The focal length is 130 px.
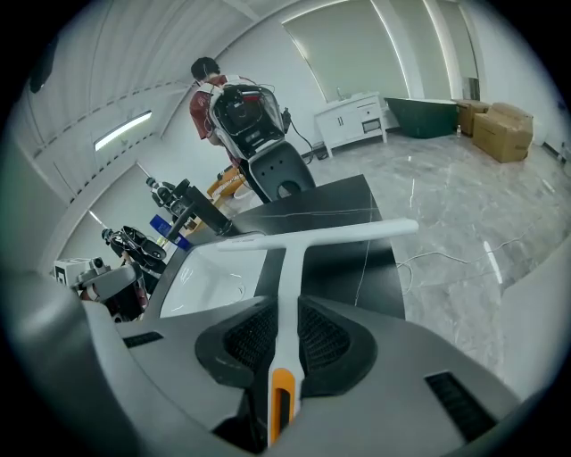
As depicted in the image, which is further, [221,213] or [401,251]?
[401,251]

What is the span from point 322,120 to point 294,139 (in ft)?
2.861

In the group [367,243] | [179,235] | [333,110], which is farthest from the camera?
[333,110]

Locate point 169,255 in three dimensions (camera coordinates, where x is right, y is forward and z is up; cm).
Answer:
(-313.5, 287.2, -68.8)

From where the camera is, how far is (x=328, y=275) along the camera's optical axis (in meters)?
0.173

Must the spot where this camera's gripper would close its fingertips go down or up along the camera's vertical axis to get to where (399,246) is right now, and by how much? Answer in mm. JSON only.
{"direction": "down", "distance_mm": 64}

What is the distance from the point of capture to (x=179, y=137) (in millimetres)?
2586

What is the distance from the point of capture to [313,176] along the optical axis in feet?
6.568

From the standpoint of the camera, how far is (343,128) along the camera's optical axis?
66.78 inches

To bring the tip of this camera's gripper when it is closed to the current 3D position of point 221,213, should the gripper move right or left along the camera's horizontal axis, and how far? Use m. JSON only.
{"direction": "left", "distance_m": 0.195}

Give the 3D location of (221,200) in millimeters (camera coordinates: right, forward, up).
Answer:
(-1222, 2308, 544)

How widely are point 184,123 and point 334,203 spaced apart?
4186mm

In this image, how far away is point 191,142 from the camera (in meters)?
2.690

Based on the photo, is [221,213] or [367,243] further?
[221,213]

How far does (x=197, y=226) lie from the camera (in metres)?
1.773

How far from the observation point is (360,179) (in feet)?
0.832

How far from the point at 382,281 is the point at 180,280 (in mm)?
595

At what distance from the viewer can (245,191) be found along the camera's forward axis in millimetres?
1954

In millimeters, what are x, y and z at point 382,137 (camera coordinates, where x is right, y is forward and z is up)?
(1636, 1781, 1597)

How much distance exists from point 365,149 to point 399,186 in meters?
1.138

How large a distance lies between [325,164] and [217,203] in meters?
1.979

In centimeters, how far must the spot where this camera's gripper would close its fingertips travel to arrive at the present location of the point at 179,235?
60.1

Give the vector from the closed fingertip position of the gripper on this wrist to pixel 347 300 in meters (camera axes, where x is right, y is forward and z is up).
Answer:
(0.077, 0.034, -0.030)

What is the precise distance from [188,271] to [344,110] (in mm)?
2474

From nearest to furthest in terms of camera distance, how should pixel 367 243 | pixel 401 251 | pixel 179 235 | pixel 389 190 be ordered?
pixel 367 243 → pixel 179 235 → pixel 401 251 → pixel 389 190

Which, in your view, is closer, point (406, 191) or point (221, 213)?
point (221, 213)

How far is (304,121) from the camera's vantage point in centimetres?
212.7
